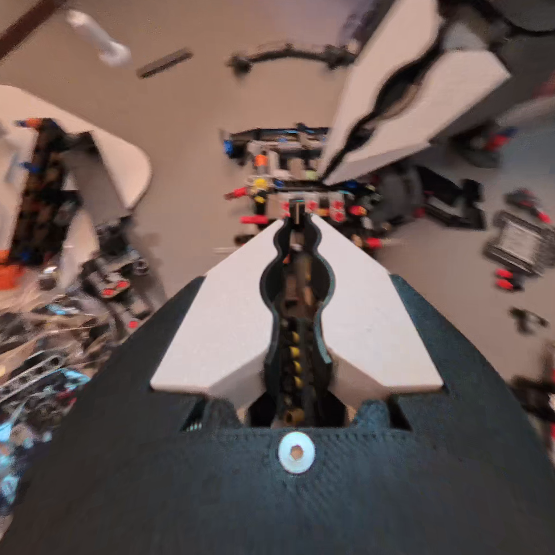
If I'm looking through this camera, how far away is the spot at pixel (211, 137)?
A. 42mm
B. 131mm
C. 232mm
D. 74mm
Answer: C.
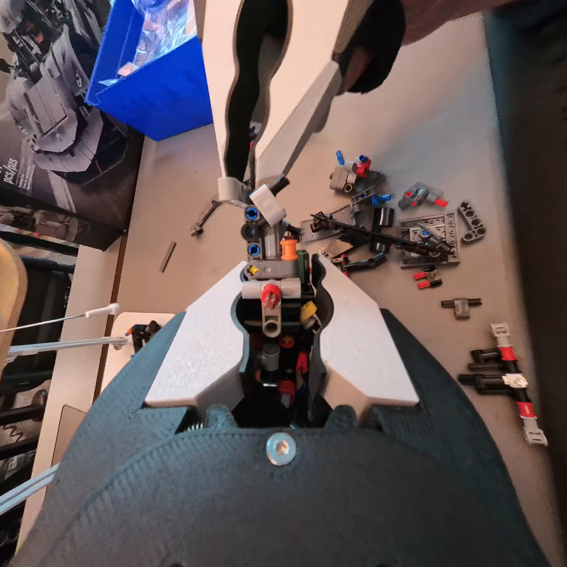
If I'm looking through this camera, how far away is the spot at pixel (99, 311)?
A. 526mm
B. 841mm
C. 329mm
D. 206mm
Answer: D.
